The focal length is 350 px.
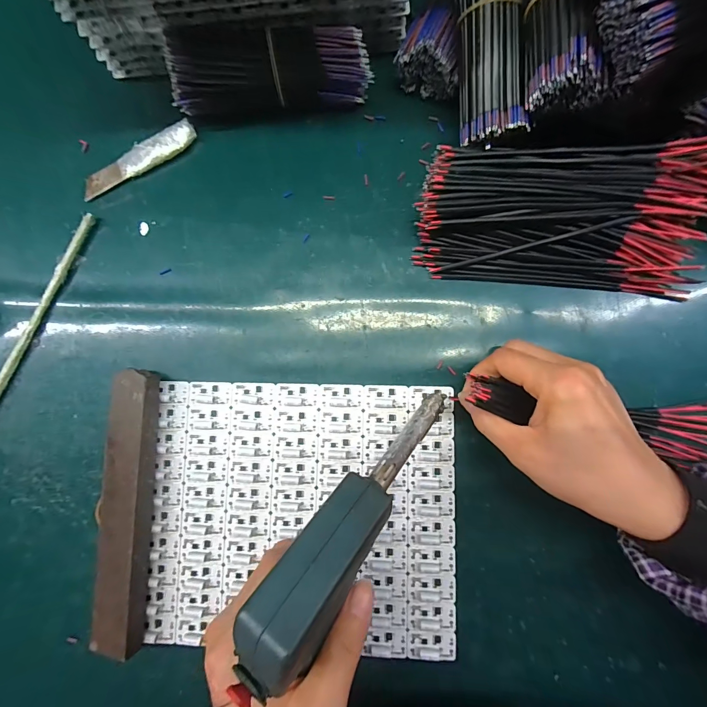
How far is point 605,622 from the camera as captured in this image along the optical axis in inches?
9.82

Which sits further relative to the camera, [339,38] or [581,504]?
[339,38]

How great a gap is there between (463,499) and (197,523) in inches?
8.10

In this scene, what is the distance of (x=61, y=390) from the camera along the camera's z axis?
28.4 cm

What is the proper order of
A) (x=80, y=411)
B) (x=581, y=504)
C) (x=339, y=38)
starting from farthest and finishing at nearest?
(x=80, y=411) → (x=339, y=38) → (x=581, y=504)

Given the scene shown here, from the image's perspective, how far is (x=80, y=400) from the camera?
11.15 inches

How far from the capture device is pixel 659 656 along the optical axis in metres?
0.246

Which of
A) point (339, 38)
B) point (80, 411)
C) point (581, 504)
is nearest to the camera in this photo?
point (581, 504)

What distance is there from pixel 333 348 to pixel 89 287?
0.690 ft

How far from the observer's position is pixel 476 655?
254 mm

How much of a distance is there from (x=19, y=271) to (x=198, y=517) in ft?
0.856

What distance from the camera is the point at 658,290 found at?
0.267 metres

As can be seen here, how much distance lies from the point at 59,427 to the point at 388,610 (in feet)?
0.968

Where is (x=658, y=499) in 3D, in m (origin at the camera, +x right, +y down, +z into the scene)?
(0.159, 0.076, 0.182)

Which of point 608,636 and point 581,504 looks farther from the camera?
point 608,636

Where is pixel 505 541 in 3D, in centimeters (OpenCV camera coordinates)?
(11.4, 14.1, 26.1)

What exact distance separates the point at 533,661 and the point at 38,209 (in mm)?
532

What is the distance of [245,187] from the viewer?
29.0 centimetres

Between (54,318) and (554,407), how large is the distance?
37.9cm

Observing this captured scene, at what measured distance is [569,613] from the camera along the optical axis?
0.252 metres

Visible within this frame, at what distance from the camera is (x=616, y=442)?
189 millimetres

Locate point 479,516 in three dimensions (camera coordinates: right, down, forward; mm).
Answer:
(95, 123, 263)

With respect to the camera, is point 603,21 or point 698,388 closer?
point 603,21
